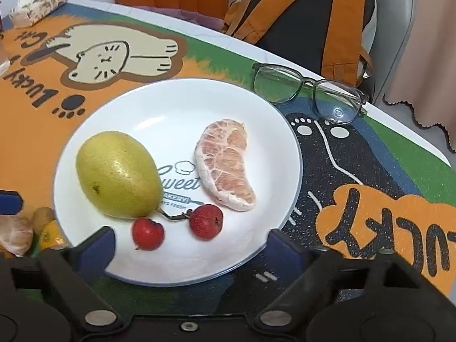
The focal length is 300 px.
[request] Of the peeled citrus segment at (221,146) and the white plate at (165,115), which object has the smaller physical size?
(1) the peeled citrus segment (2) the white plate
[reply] 1
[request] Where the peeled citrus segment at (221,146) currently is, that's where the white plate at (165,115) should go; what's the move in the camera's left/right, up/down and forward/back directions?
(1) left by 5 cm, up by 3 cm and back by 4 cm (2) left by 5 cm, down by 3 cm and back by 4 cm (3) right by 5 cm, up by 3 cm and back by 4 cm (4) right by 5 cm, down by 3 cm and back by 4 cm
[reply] 4
